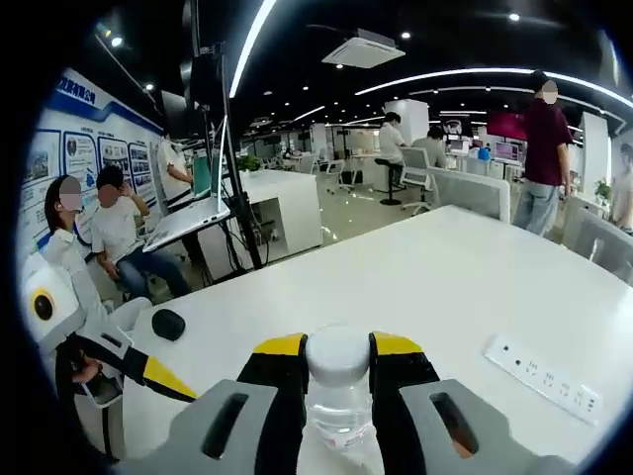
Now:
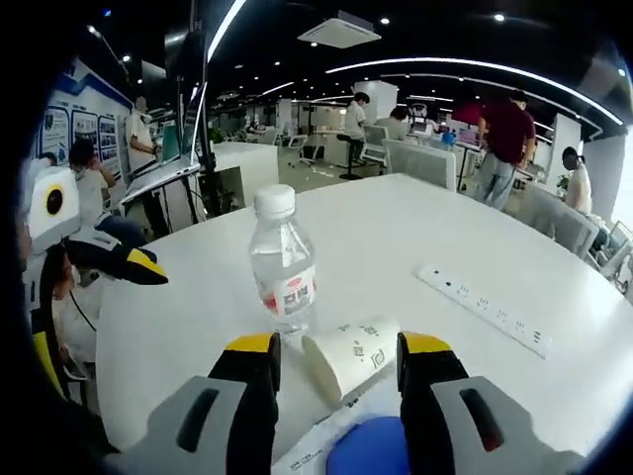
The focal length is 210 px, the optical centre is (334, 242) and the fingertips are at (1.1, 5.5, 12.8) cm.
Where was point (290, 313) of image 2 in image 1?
[348, 446]
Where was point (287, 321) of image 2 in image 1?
[344, 448]
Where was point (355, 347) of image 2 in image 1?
out of view
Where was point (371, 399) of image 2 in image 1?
out of view
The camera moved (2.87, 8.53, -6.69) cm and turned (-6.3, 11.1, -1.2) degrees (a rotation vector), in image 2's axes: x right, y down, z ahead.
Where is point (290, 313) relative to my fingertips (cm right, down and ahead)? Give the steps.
Same point in image 1: (348, 446)
Lens distortion: too large to triangulate
Depth ≈ 19.4 cm
Right of the camera ≈ -4.3 cm
Down from the camera ≈ 7.0 cm
Offset = (right, down, depth) - fingertips = (-4.3, 7.0, 19.4) - (1.1, 5.5, 12.8) = (-5.4, 1.5, 6.6) cm
Between the fingers? no
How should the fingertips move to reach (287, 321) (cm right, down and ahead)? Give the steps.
Same point in image 1: (344, 448)
Lens distortion: too large to triangulate
Depth ≈ 20.3 cm
Right of the camera ≈ -4.9 cm
Down from the camera ≈ 8.2 cm
Offset = (right, down, depth) - fingertips = (-4.9, 8.2, 20.3) - (1.1, 5.5, 12.8) = (-6.0, 2.7, 7.5) cm
Between the fingers? no
